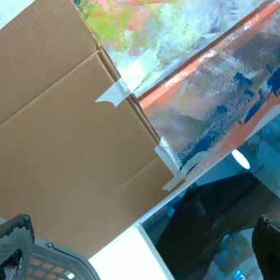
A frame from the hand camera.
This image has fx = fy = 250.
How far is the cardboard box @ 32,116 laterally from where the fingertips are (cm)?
left: 21.0
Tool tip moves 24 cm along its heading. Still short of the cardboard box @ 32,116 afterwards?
Yes
